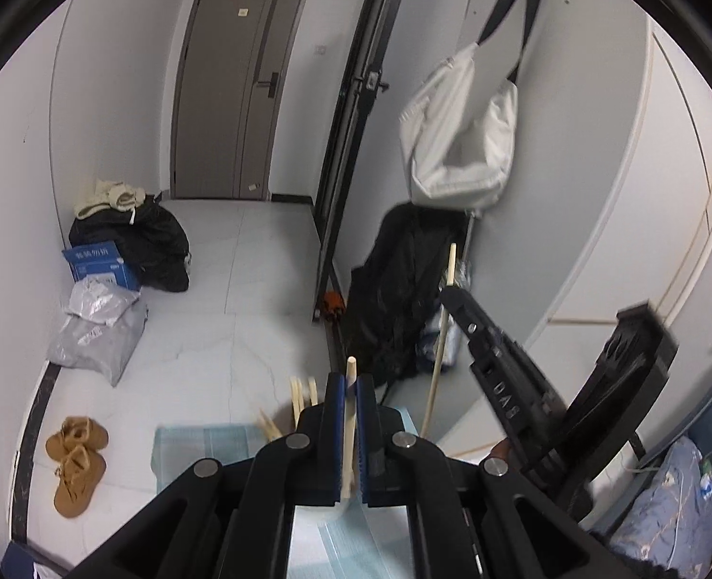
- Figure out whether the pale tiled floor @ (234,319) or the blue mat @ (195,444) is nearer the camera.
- the blue mat
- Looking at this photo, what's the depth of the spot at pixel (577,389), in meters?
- 0.735m
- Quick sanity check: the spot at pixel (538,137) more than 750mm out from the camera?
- no
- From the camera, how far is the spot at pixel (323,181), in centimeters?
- 218.0cm
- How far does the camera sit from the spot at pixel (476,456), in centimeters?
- 82.0cm
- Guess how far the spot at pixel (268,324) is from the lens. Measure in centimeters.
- 121.0cm
